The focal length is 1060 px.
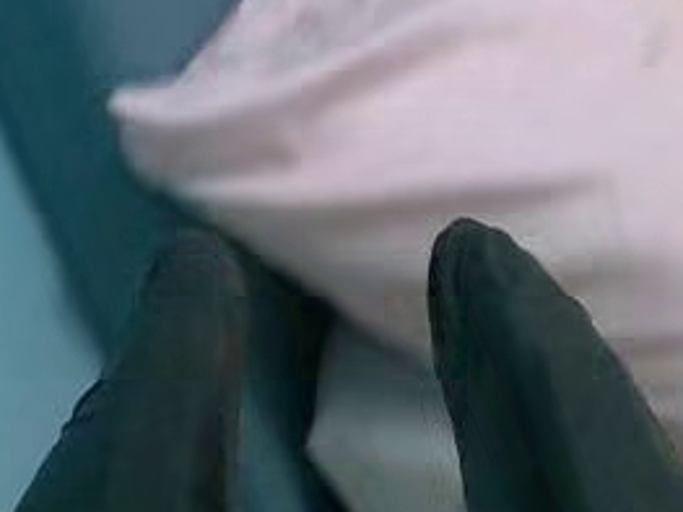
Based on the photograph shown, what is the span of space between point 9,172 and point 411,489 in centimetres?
31.5

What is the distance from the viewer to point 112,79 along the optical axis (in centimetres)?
52.5

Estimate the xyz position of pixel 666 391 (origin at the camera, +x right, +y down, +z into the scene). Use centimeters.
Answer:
(15.8, 6.5, 54.5)

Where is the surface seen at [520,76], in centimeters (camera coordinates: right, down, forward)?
(9.2, -9.4, 55.6)

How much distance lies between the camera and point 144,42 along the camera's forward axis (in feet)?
1.76

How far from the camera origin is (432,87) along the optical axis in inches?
21.31

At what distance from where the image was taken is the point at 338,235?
519 millimetres

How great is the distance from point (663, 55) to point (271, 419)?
0.33 m

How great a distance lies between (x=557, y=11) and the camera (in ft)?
1.96

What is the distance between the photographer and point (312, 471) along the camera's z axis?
0.74 meters

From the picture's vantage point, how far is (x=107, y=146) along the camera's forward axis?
54.9cm

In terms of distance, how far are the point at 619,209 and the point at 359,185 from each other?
12.8 centimetres

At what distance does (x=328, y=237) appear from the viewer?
520mm

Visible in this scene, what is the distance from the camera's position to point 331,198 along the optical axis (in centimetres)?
50.6

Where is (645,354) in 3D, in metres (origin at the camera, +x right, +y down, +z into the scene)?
(0.147, 0.047, 0.540)
